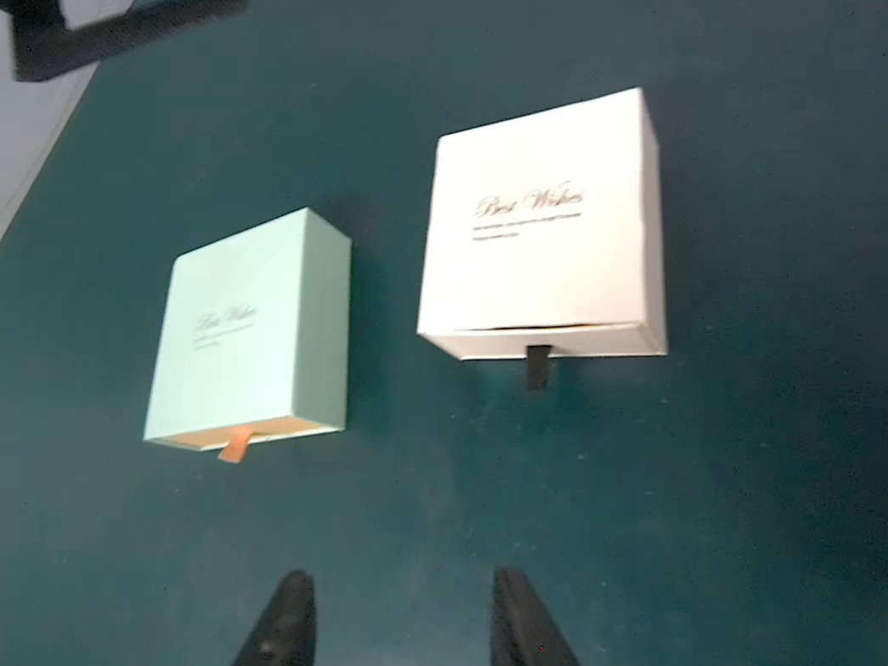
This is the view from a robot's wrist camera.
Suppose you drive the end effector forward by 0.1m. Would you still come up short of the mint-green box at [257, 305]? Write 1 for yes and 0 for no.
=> 1
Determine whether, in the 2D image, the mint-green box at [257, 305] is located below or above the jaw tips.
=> above
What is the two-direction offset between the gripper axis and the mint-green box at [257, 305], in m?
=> 0.058m to the left; 0.037m down
